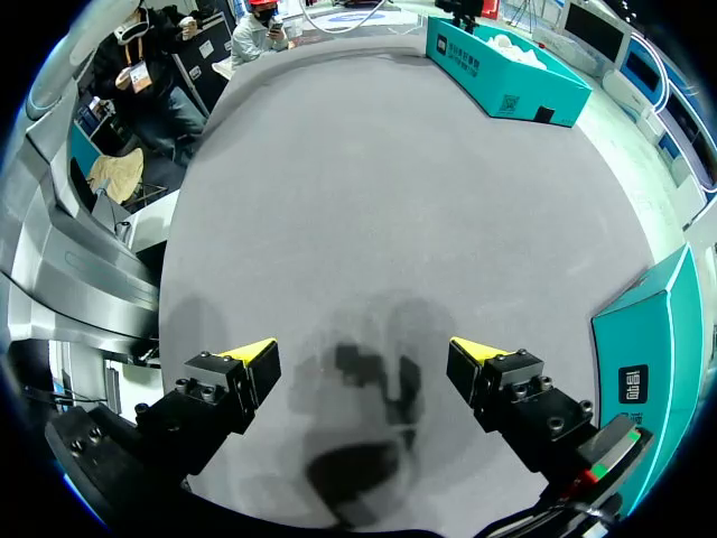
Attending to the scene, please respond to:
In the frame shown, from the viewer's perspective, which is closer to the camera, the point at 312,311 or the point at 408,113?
the point at 312,311

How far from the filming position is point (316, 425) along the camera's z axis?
0.657ft

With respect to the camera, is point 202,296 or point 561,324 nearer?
point 561,324

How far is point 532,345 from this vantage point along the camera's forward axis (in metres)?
0.211

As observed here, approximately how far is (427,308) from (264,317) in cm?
18.1

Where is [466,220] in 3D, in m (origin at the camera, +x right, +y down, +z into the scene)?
(0.130, -0.047, 0.278)

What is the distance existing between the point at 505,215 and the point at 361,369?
264mm

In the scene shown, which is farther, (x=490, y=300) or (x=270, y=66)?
(x=270, y=66)

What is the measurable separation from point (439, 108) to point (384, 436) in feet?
1.697

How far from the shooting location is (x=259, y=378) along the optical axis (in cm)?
8.6

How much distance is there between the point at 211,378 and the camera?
0.061 metres

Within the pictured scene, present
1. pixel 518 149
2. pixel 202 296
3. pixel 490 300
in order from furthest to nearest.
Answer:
pixel 518 149 > pixel 202 296 > pixel 490 300

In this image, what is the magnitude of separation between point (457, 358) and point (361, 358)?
0.149 meters

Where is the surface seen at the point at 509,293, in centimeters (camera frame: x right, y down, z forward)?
(17.0, 4.1, 23.8)

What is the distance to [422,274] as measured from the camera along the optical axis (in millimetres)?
256

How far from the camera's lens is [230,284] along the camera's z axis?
0.267 meters

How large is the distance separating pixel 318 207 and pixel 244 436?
30.4 centimetres

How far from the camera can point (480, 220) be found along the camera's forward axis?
0.906 ft

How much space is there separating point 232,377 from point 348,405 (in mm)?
182

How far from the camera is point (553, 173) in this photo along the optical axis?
0.303m

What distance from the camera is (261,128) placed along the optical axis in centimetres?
38.4

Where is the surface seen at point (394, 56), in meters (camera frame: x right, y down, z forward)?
(0.089, -0.572, 0.492)

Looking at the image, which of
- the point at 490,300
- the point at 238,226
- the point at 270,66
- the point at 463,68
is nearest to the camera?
the point at 490,300
